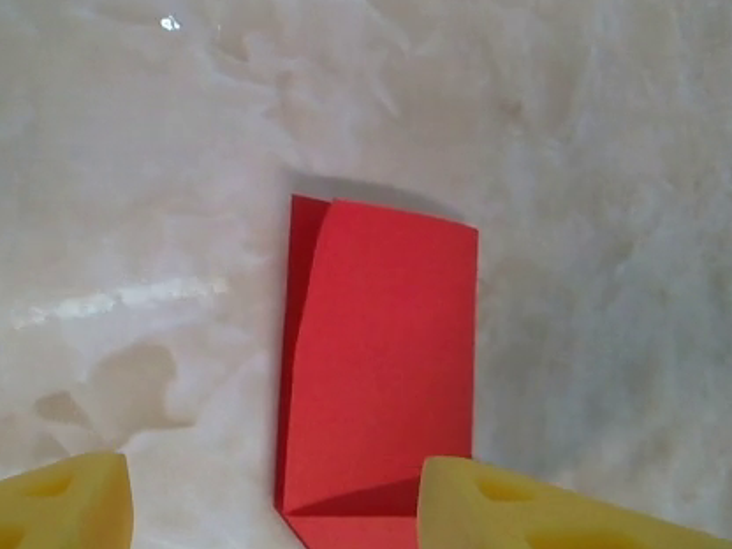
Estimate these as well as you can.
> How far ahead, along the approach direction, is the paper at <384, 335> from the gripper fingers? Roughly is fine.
5 inches.
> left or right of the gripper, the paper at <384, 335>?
Right.
